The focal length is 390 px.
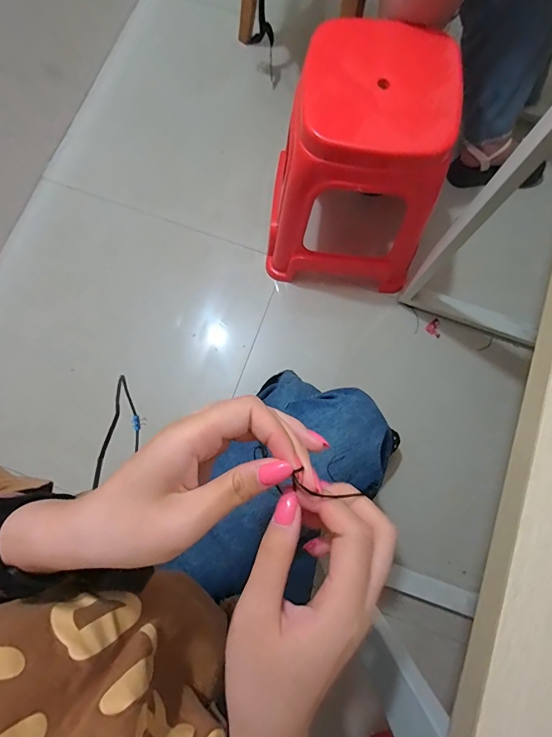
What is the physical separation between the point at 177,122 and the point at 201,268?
0.54 m

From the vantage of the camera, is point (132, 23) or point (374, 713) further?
point (132, 23)

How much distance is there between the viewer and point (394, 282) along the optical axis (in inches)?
41.97

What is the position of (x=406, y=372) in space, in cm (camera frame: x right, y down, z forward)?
(36.3, 1.0, 108.2)

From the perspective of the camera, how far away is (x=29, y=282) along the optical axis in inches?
46.03

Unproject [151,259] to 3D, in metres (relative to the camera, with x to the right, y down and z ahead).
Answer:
(-0.377, -0.331, 1.181)

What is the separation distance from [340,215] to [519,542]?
1.05m

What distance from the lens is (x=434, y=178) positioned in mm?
765

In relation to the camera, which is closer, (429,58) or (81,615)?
(81,615)

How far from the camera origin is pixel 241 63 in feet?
4.40

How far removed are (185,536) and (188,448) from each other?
0.04 metres

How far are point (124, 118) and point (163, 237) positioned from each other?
1.398 ft

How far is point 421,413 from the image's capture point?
103.9 centimetres

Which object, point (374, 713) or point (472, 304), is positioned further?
point (472, 304)

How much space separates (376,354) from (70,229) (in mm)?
991

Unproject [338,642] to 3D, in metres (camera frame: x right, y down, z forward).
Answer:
(0.029, 0.126, 0.179)

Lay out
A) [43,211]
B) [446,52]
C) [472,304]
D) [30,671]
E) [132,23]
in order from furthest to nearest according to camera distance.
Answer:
[132,23], [43,211], [472,304], [446,52], [30,671]

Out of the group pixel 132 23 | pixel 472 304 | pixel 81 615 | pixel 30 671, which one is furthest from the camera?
pixel 132 23

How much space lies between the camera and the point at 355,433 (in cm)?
41.2

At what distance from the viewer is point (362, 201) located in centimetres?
110.8

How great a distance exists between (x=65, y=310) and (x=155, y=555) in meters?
1.16

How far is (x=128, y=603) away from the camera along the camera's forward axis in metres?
0.26

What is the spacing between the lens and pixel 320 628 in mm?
181
